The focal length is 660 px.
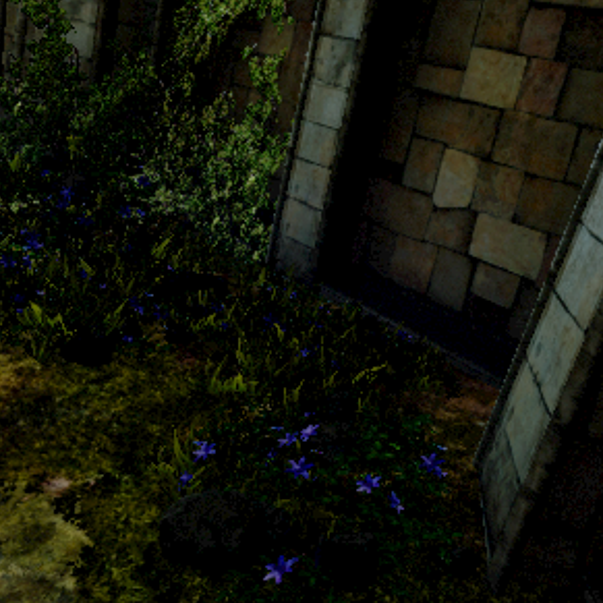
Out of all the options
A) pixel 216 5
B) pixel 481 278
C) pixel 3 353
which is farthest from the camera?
pixel 216 5

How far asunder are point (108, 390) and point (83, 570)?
1450 mm

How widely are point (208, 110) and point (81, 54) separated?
1504 millimetres

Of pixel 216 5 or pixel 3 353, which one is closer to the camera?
pixel 3 353

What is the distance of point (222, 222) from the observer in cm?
744

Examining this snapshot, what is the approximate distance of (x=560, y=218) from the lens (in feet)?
15.7

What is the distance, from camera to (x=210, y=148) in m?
7.76

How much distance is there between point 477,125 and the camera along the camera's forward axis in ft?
17.6

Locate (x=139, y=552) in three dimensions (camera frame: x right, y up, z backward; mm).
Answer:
(-613, -1015, -3004)

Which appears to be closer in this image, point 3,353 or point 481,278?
point 3,353

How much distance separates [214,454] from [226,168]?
531 cm

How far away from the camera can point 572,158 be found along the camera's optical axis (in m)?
4.69

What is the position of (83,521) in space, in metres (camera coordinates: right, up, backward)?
(-0.87, -0.92, -3.16)

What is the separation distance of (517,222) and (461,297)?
2.74ft

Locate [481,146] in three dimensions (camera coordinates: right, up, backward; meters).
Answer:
(1.55, 1.33, -5.34)

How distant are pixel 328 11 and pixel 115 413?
160 inches

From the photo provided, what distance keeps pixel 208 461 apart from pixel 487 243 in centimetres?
295

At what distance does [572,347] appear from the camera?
9.19 feet

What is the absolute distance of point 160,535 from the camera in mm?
2964

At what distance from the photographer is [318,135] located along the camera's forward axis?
245 inches

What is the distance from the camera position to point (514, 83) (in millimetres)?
5071

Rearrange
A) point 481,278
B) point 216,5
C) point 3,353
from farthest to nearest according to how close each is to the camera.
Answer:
point 216,5 > point 481,278 > point 3,353
